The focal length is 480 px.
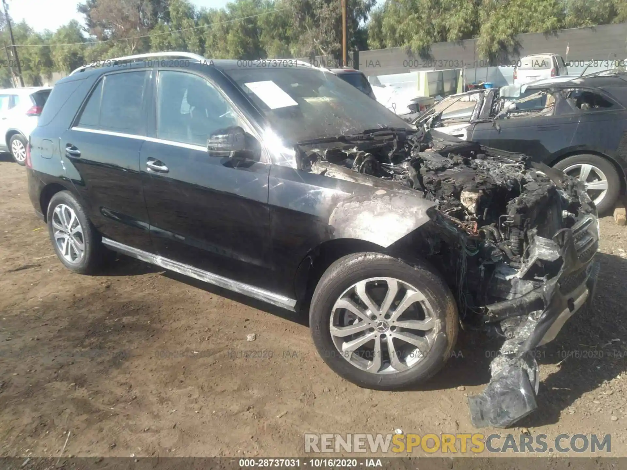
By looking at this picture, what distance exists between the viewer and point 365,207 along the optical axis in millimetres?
2615

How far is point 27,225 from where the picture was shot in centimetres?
634

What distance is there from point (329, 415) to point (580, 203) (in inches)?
89.5

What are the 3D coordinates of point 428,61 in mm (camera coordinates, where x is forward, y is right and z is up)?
(30641, 7413, 11124)

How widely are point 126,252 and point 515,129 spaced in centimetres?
477

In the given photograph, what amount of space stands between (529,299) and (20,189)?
345 inches

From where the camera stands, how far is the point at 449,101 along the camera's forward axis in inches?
286

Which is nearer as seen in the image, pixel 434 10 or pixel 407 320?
pixel 407 320

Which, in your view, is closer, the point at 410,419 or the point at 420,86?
the point at 410,419

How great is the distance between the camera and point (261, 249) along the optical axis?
304cm

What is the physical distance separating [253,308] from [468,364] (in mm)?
1708

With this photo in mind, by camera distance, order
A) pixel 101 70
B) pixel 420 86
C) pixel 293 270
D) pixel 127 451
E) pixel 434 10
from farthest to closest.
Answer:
1. pixel 434 10
2. pixel 420 86
3. pixel 101 70
4. pixel 293 270
5. pixel 127 451

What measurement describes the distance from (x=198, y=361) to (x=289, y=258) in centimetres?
97

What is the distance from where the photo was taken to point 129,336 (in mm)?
3531

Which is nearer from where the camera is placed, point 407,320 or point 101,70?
point 407,320

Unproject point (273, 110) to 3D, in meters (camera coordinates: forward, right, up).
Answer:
(3.25, -0.27, 0.85)

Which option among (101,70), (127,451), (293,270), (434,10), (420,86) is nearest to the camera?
(127,451)

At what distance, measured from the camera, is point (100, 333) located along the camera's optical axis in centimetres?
358

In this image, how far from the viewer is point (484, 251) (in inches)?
107

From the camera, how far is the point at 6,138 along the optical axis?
10.8m

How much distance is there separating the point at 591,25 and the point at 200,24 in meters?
31.9

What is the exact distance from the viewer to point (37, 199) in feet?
15.2

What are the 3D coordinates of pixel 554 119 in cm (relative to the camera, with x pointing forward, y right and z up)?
(582, 293, 141)
